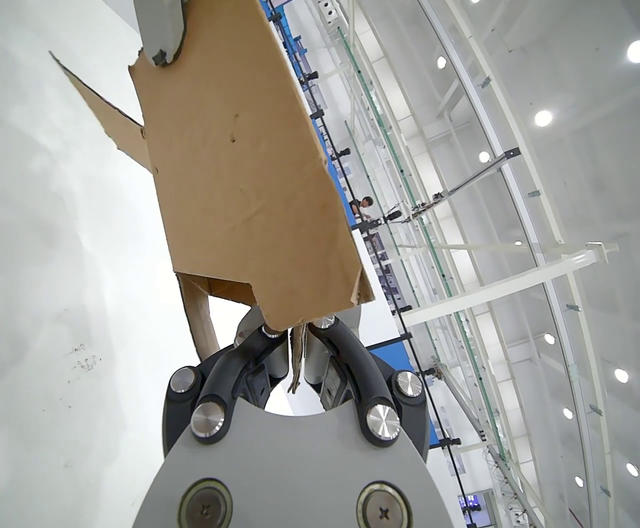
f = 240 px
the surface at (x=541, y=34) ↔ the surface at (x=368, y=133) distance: 2.795m
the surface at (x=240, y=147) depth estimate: 0.089m
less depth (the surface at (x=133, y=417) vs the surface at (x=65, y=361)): the surface at (x=65, y=361)
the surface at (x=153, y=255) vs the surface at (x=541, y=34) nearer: the surface at (x=153, y=255)
